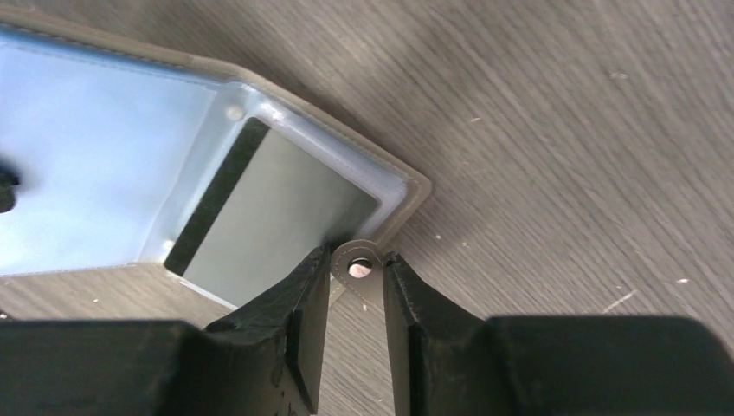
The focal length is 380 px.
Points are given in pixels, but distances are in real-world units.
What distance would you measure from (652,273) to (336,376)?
0.160 metres

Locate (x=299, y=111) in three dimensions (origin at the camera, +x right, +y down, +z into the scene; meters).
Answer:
(-0.023, -0.037, 0.136)

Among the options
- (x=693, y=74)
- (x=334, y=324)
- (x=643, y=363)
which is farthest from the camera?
(x=334, y=324)

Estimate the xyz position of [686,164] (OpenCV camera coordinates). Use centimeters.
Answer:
(11.7, -1.8, 13.4)

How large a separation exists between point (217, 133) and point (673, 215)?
0.566 feet

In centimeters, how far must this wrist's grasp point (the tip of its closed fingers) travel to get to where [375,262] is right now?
1.0

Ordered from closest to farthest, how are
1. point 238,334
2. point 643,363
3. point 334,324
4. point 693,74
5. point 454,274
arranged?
point 643,363 < point 238,334 < point 693,74 < point 454,274 < point 334,324

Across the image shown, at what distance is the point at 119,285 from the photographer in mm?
198

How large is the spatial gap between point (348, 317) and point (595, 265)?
114 millimetres

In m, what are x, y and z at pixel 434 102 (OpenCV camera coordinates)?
(0.026, -0.040, 0.136)

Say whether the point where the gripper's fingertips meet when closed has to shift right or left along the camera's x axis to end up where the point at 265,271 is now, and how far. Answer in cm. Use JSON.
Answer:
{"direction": "left", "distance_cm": 3.9}

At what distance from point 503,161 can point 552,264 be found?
53mm

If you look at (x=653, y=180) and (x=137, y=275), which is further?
(x=137, y=275)

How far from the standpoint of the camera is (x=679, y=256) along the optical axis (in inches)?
5.90

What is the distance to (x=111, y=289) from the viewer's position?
0.201 m

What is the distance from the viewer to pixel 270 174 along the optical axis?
0.463 feet

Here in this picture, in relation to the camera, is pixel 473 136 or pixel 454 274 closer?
pixel 473 136

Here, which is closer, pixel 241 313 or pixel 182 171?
pixel 241 313

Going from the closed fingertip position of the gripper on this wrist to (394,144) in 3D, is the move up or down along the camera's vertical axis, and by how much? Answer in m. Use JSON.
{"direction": "up", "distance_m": 0.044}

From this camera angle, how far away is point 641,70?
0.123 meters

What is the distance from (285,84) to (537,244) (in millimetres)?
120

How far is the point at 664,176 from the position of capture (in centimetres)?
13.7

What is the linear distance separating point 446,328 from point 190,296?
16.4 cm

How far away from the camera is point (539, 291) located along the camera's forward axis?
16.6 cm

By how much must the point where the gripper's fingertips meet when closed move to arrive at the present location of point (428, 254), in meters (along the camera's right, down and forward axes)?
(0.032, 0.000, 0.015)

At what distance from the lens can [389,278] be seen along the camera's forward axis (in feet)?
0.380

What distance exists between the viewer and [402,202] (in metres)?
0.153
